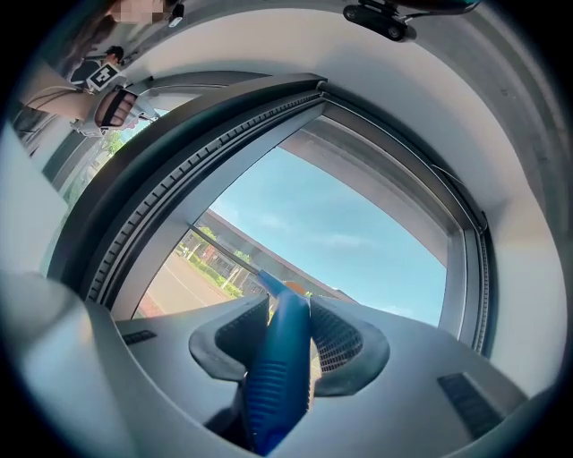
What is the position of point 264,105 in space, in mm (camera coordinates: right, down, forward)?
(-38, -216, 184)

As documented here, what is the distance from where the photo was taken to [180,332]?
43 mm

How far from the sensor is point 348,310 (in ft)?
0.236

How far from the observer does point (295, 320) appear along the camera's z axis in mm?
88

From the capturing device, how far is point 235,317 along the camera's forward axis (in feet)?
0.211

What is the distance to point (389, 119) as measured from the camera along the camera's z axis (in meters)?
0.218

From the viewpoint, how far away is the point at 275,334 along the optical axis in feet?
0.253

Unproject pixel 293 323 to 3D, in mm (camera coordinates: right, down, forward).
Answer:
(5, 68, 86)

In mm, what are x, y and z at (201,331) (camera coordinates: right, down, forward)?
(-39, 48, 48)

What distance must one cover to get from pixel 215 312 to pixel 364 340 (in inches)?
3.12

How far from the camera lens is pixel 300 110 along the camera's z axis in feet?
0.796

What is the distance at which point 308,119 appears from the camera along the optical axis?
0.296 m

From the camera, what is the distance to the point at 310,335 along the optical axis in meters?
0.088

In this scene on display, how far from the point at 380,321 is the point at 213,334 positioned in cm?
8.5

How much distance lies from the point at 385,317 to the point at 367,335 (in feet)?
0.075
